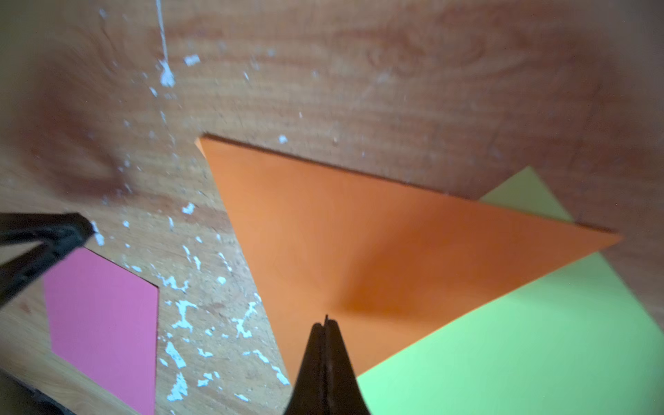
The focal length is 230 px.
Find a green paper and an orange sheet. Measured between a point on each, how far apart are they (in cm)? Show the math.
Green paper: at (559, 349), depth ≈ 10.7 cm
Orange sheet: at (377, 252), depth ≈ 12.4 cm
Gap in the image plane ≈ 8.9 cm
Depth gap = 12.4 - 10.7 = 1.7 cm
Total distance = √(gap in the image plane² + depth gap²) = √(8.9² + 1.7²) = 9.1 cm
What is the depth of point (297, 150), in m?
0.13
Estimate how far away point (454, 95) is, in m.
0.10
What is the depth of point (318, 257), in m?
0.14
